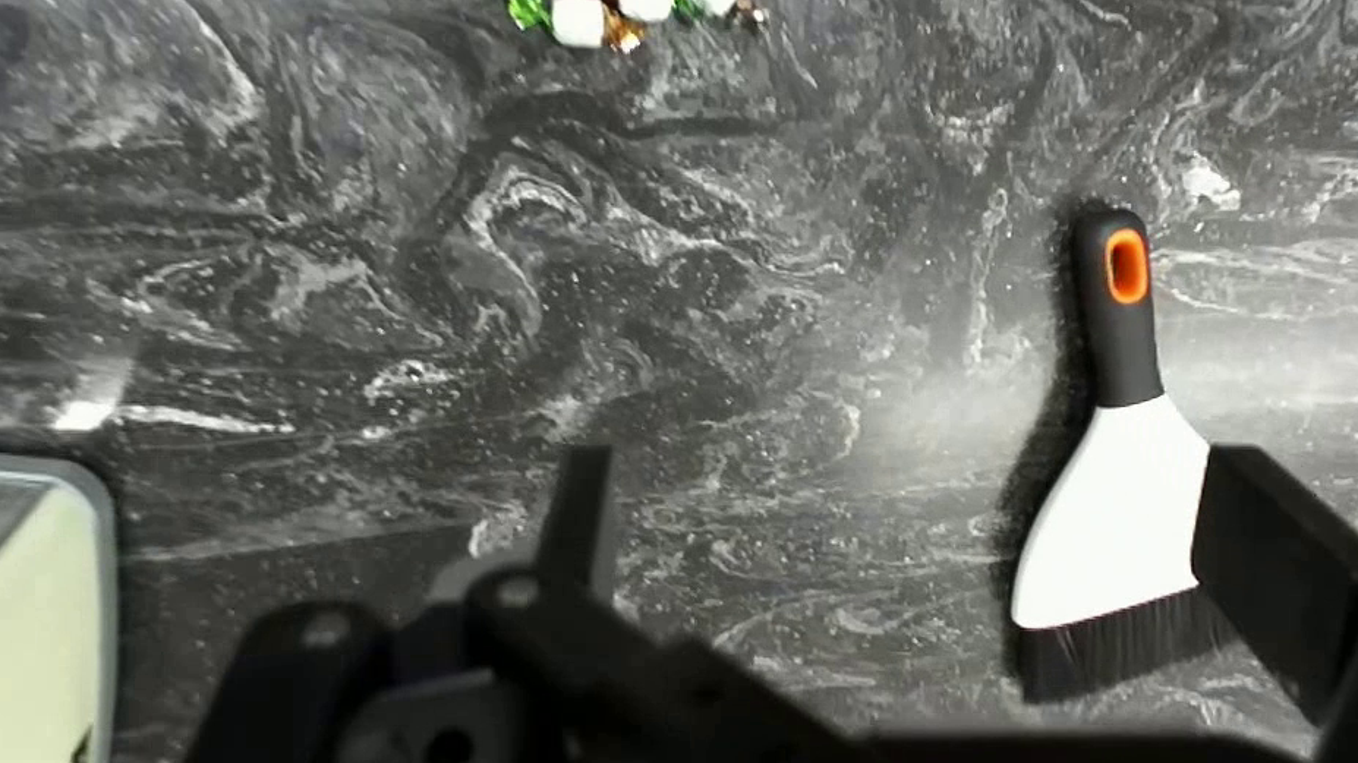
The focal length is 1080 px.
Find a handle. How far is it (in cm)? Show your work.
Location: (1111, 232)
Opposite edges: (1107, 211), (1126, 405)
Size in the image = √((1126 - 1107)² + (405 - 211)²) = 195 px
Physical size ≈ 10.7 cm
Depth = focal length · physical size / size in the image = 1080 · 10.7 / 195 = 59.3 cm
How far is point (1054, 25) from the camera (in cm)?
52.7
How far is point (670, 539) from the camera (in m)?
0.571
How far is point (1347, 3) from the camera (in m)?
0.558
